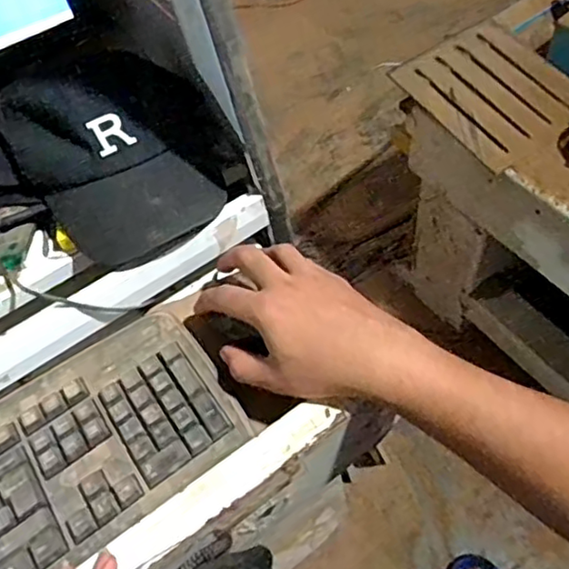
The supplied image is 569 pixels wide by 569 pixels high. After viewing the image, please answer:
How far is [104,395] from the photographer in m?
0.54

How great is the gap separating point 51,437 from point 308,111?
6.433 feet

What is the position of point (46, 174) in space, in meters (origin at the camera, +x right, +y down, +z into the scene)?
(-0.207, -0.096, 0.546)

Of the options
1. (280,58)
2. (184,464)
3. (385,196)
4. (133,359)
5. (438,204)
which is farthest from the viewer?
(280,58)

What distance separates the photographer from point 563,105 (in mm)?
1151

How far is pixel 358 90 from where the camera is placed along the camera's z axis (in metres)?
2.27

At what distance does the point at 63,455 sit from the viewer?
0.52 meters

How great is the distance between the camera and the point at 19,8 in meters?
0.60

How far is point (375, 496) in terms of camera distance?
152.3 cm

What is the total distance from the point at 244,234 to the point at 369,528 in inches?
43.84

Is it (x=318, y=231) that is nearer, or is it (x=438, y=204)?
(x=438, y=204)

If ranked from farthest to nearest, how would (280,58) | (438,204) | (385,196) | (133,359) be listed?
(280,58) > (385,196) > (438,204) > (133,359)

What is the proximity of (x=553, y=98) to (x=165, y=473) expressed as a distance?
103.0 centimetres

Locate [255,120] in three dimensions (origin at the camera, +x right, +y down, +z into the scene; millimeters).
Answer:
(-24, -136, 509)

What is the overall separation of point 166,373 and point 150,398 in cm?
2.4

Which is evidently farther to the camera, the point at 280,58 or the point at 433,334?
the point at 280,58

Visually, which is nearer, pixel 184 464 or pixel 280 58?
pixel 184 464

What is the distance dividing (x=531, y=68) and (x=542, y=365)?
0.68 m

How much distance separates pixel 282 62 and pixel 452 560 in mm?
1713

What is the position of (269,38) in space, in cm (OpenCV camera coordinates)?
(-5.7, -92.4, 228.1)

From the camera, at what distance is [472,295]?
152.2 centimetres

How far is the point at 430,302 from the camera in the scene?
1.70 m

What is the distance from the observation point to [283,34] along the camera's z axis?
230.8 centimetres
